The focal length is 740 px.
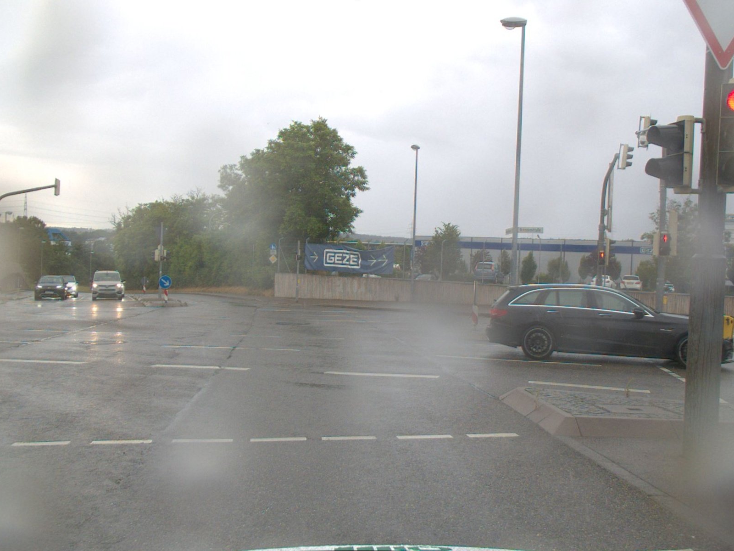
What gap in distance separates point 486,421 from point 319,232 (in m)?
41.4

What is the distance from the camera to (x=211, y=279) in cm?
7292

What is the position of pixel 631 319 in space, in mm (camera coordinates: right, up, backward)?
(5055, -801, -14249)

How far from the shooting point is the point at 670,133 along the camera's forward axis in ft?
20.9

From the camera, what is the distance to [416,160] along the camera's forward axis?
129ft

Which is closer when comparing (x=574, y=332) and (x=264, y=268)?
(x=574, y=332)

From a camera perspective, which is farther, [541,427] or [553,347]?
[553,347]

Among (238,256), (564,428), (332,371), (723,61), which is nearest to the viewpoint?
(723,61)

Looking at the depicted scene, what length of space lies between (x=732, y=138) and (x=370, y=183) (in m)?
45.5

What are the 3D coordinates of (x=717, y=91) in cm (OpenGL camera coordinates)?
(299, 150, -636)

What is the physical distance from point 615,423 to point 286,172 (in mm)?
43259

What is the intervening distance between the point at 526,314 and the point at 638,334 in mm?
2124

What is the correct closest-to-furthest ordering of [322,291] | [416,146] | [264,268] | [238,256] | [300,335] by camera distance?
[300,335] < [416,146] < [322,291] < [264,268] < [238,256]

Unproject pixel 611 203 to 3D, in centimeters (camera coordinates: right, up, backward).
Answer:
(1028, 288, -3128)

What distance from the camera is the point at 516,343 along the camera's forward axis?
1478 cm

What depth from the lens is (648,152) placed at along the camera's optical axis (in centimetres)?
664

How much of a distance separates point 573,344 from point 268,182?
4016 centimetres

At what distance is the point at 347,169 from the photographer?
51155 mm

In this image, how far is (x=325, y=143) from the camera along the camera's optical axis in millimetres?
49210

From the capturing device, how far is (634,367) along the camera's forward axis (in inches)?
536

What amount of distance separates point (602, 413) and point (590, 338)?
23.1 feet

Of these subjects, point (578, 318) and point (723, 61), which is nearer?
point (723, 61)

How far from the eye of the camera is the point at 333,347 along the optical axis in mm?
15982
